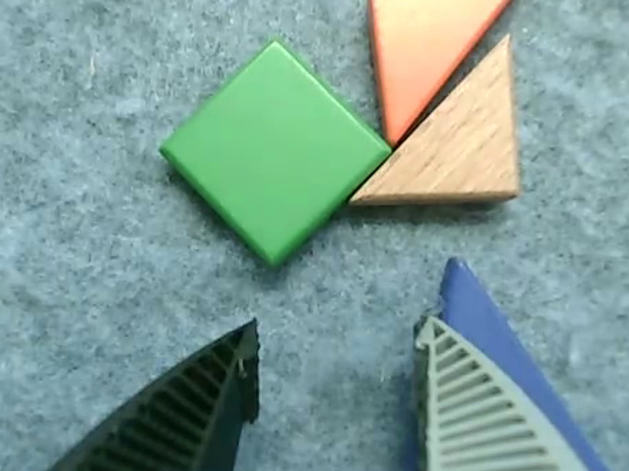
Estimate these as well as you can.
### Depth of the spot at pixel (577, 306) minus depth of the spot at pixel (118, 418)? Report lengths in centimeters. No need to be exact.
4 cm

### How far into the scene is the green square near (274, 151), counting from the camera? Report lengths in centimeters. No need to be exact.
13 cm

### I want to know how far the spot at pixel (503, 19) is from the camera. Report lengths in centimeters. No need to be exact.
14 cm

### If I'm looking through this camera, how far away is the spot at pixel (166, 356)? Report lengths in centimeters. No need to be exact.
13 cm

### What distance separates the spot at pixel (96, 221) from the camera? Report lengths in centimeters. No need to be exact.
14 cm

### Camera-to-spot at pixel (54, 30) range? Report lengths in centimeters. No need to be exact.
14 cm

### The spot at pixel (145, 75) is how far from the camera? Report lengths in centimeters. No need to be exact.
14 cm

